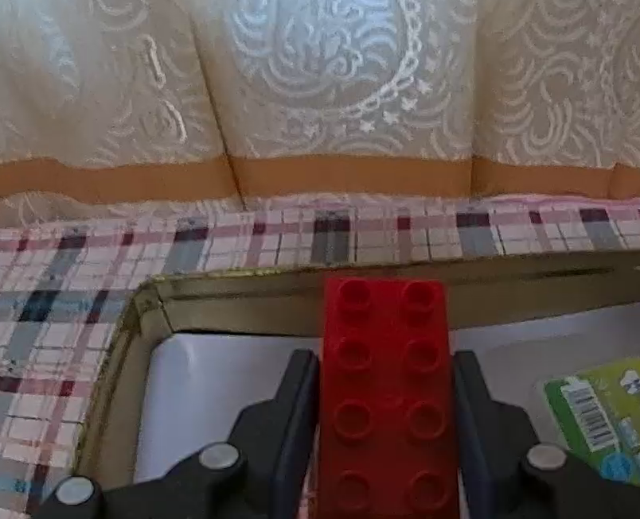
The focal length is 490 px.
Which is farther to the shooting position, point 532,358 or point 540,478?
point 532,358

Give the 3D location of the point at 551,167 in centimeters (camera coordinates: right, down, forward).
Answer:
(14.7, -5.9, 28.2)

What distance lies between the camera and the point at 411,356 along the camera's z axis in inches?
4.33

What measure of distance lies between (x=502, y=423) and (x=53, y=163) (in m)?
0.322

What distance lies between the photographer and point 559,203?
0.287 metres

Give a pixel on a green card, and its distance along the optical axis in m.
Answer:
[622,427], 0.116 m

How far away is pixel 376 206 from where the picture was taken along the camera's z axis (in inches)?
11.53

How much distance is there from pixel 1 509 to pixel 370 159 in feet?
0.896

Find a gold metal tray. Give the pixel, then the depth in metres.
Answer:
[236, 283], 0.193 metres

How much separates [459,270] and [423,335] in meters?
0.085

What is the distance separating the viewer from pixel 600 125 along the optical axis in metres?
0.255

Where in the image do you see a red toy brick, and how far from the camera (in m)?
(387, 408), 0.103 m

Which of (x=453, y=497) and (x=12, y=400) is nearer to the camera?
(x=453, y=497)

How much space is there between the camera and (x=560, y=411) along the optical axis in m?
0.124

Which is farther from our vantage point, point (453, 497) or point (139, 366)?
point (139, 366)

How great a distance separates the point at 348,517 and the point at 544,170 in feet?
0.859

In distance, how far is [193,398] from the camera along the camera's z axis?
188 mm

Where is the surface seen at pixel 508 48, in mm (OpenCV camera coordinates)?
(100, -116, 233)

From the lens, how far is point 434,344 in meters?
0.110

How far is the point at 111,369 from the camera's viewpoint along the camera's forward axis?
0.161 meters
